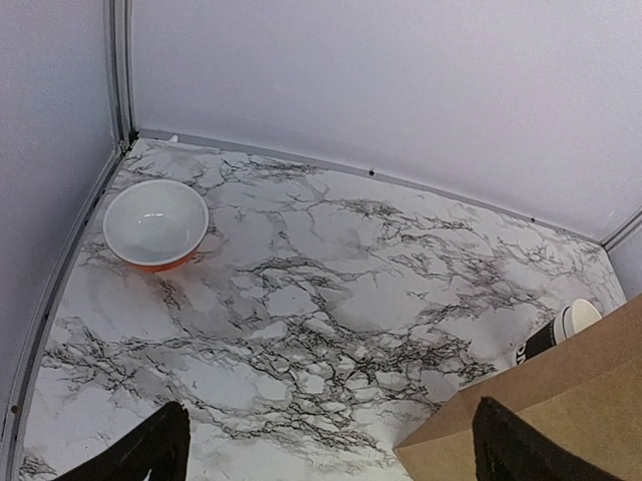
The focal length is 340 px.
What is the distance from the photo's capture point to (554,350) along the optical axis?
23.7 centimetres

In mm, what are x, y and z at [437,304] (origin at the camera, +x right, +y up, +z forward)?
(151, -78, 440)

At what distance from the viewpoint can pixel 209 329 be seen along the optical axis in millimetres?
335

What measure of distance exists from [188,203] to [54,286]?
0.715ft

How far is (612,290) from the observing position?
62.0cm

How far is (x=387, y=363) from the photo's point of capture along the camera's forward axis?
1.212ft

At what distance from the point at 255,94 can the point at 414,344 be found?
0.416m

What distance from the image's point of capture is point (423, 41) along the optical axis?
0.400 meters

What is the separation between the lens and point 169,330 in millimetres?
320

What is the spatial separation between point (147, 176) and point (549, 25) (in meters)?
0.627

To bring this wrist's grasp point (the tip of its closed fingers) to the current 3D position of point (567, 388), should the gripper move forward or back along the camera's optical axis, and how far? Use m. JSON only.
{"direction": "forward", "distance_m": 0.066}

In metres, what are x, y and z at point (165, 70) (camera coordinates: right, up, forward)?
(-0.243, 0.265, 0.421)

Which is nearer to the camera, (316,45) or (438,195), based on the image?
(316,45)

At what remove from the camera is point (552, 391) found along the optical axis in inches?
6.78

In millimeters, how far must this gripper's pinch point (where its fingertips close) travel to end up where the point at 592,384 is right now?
161

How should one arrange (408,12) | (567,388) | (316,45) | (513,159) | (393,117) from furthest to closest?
1. (513,159)
2. (393,117)
3. (316,45)
4. (408,12)
5. (567,388)

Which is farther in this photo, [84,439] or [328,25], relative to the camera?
[328,25]

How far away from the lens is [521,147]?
21.08 inches

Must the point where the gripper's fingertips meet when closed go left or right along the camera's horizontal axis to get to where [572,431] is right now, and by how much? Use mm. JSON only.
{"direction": "right", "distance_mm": 153}

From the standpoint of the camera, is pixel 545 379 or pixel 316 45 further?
pixel 316 45

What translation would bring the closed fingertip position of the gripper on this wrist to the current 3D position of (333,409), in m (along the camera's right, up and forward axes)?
(0.006, -0.114, 0.229)

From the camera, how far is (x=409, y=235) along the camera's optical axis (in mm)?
500

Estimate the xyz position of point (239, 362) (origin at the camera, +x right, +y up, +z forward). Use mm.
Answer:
(-89, -117, 324)

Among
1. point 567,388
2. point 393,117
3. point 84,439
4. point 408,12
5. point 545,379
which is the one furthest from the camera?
point 393,117

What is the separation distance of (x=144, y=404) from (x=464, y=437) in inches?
11.30

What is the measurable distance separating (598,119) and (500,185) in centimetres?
24.9

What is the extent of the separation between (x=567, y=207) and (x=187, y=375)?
0.817 m
